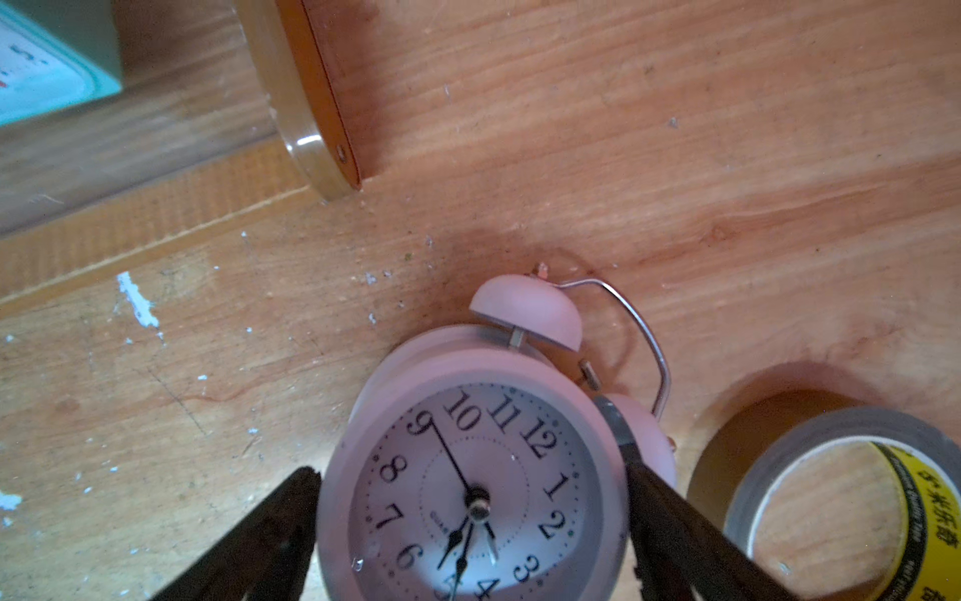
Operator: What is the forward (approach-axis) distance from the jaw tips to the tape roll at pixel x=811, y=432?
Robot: 2.3 cm.
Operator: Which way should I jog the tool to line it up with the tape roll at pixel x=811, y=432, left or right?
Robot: Right.
